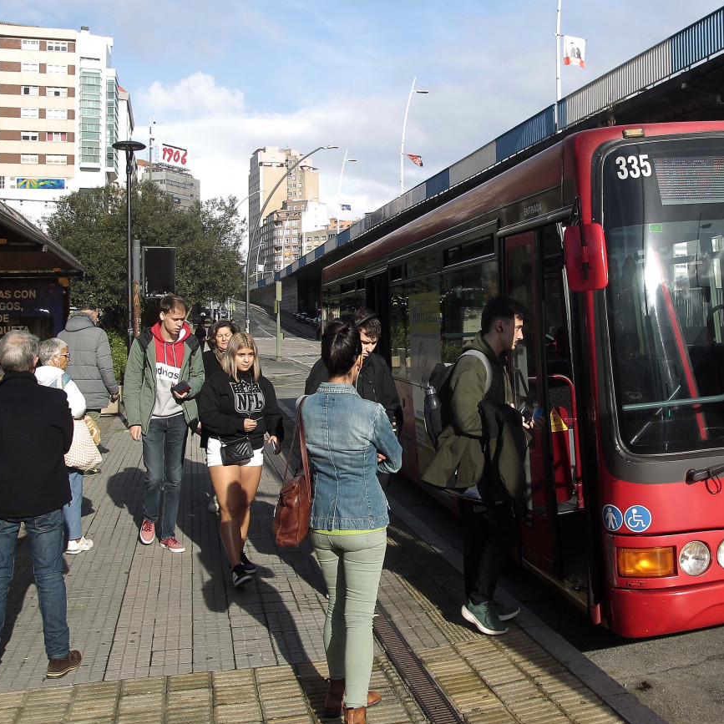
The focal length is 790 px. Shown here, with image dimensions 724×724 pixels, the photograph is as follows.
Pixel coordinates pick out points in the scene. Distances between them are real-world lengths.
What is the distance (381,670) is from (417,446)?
12.1ft

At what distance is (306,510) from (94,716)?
1.38 metres

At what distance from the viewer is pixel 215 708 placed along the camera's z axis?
12.1 feet

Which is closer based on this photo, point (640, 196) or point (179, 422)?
point (640, 196)

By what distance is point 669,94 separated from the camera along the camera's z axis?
60.6 feet

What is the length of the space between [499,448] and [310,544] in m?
2.56

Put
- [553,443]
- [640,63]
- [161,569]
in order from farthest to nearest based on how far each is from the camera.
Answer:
[640,63]
[161,569]
[553,443]

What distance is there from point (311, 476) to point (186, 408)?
2.80 meters

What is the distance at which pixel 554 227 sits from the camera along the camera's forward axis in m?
4.40

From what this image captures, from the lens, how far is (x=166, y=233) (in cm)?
3019

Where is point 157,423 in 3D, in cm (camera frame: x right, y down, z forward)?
(-154, 47, 599)

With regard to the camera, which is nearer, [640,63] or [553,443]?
[553,443]

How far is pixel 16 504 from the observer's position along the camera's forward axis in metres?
3.85

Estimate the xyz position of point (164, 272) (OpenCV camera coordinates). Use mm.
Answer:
(-3649, -1648, 14619)

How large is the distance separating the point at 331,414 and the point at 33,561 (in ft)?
6.26

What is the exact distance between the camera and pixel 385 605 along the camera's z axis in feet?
16.5

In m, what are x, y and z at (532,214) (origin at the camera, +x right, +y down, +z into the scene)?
(1.00, -0.86, 4.63)

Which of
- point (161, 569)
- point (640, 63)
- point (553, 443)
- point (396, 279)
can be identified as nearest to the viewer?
point (553, 443)

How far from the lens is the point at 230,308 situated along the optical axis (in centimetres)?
4162

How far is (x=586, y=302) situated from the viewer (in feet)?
12.9

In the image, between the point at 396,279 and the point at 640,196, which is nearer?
the point at 640,196

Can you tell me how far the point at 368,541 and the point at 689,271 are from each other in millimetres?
2057

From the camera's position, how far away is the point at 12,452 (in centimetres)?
385
